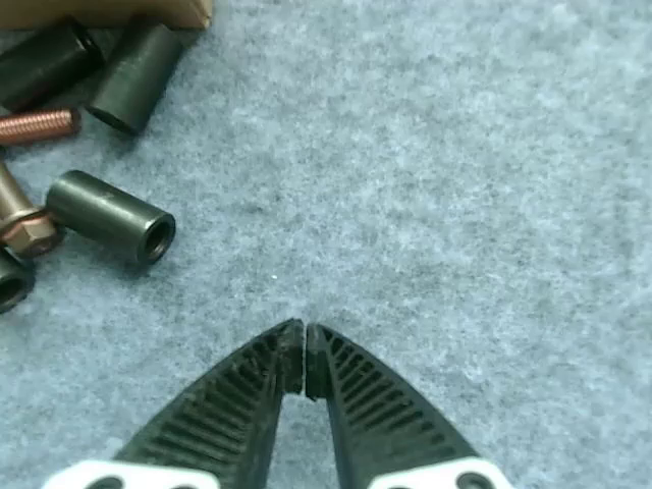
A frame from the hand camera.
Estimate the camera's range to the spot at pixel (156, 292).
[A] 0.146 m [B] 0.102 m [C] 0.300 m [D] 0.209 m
A
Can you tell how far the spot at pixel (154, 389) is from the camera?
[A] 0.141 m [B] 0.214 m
A
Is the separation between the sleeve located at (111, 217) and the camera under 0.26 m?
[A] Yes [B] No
A
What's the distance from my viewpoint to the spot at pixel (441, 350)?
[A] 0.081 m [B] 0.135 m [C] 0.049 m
B
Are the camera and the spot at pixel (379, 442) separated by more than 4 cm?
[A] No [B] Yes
B
